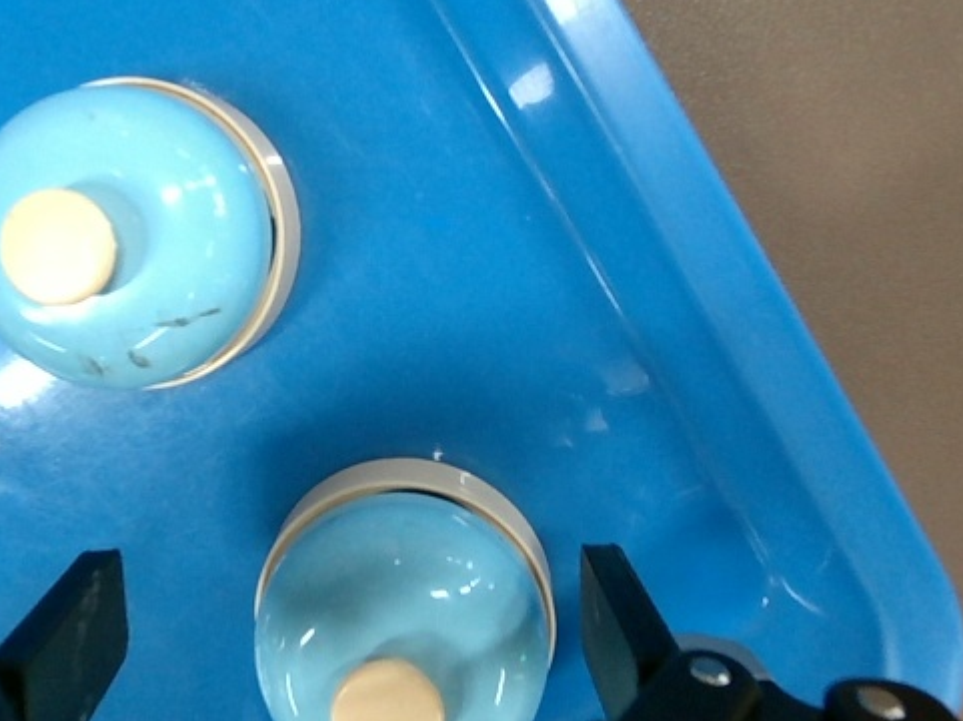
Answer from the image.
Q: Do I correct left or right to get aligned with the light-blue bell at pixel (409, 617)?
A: Right
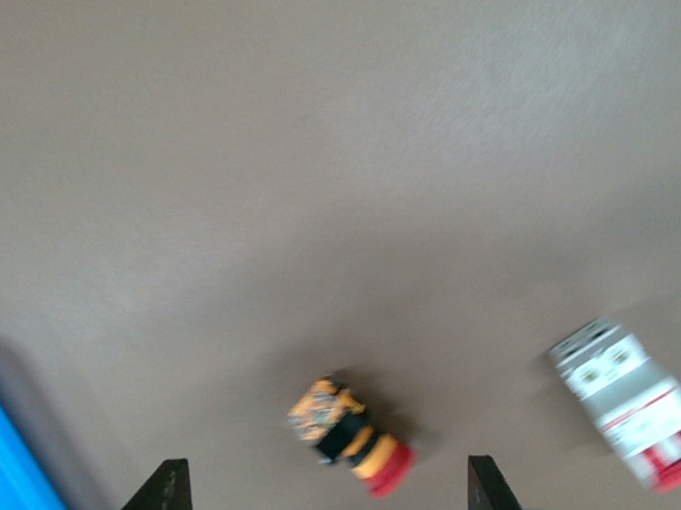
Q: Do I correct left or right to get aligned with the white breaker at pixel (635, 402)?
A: Right
